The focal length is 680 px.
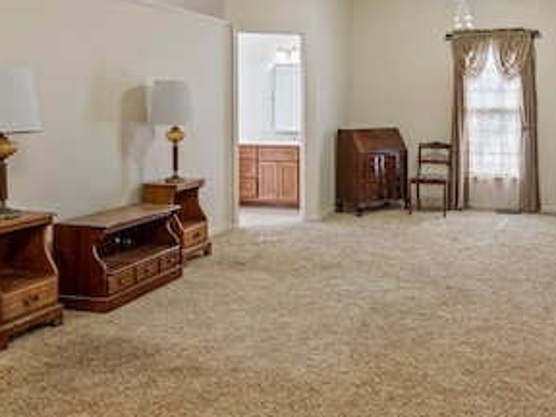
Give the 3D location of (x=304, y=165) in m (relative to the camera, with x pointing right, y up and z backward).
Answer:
(0.31, 0.49, -7.74)

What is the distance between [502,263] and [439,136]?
3488 millimetres

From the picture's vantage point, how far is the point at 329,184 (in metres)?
8.15

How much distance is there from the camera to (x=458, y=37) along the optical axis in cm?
813

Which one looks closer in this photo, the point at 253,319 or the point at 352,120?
the point at 253,319

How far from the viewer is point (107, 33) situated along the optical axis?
5111 millimetres

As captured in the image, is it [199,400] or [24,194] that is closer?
[199,400]

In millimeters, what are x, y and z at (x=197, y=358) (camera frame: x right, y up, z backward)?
(-375, -724, -3388)

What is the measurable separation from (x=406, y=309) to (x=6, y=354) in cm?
215

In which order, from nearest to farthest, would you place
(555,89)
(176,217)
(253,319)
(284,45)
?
(253,319) < (176,217) < (555,89) < (284,45)

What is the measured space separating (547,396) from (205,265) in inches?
130

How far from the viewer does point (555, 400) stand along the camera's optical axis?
2.65m

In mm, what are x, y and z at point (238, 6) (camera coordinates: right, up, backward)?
(-388, 2094, -7222)

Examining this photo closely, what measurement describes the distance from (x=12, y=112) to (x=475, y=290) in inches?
116

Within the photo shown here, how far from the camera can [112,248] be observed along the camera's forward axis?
5010 mm

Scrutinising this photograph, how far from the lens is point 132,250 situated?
5024 millimetres

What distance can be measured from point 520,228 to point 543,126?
175cm

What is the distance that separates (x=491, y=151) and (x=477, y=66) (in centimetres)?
105

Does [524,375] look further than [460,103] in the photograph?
No

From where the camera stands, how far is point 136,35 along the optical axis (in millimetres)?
5480

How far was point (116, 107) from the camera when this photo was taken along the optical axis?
5296mm

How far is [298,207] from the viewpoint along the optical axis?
8776 mm

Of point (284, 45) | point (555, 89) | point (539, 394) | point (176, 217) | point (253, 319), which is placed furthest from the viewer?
point (284, 45)
